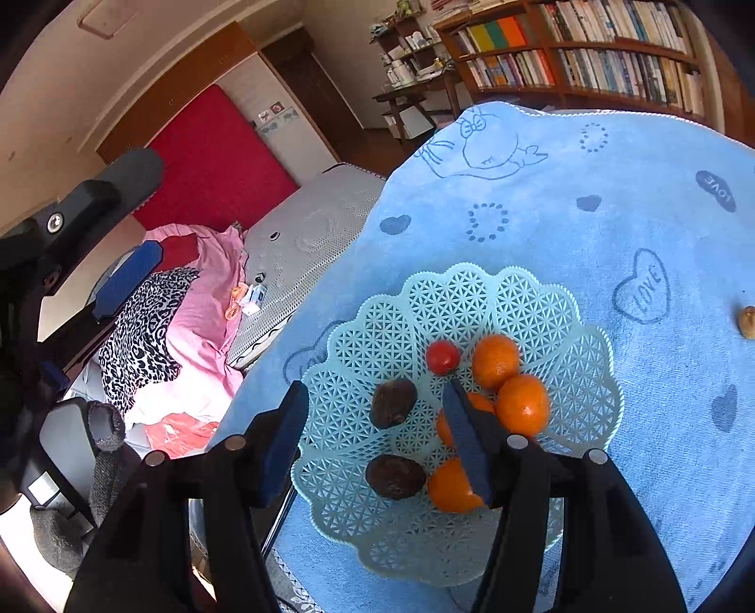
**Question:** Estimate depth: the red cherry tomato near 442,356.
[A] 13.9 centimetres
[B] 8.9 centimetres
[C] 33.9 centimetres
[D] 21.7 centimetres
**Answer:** [D] 21.7 centimetres

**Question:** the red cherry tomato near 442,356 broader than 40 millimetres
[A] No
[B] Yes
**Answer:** [A] No

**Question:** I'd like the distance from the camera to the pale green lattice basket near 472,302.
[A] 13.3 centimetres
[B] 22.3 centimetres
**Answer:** [B] 22.3 centimetres

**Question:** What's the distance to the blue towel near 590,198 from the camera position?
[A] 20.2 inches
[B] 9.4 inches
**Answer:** [B] 9.4 inches

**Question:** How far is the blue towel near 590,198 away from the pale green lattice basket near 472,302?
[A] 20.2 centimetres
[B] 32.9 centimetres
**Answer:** [A] 20.2 centimetres

